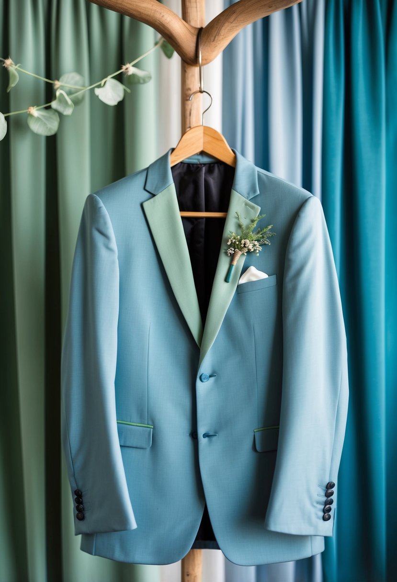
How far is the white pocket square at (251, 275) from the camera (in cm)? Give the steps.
Opposite edges: (238, 283), (268, 275)
Physical size ≈ 8.4 cm
Size in the image = √((268 − 238)² + (283 − 275)²) = 31 px
Focal length ≈ 490 px
Depth = focal length × physical size ÷ size in the image = 490 × 8.4 ÷ 31 = 132.8 cm
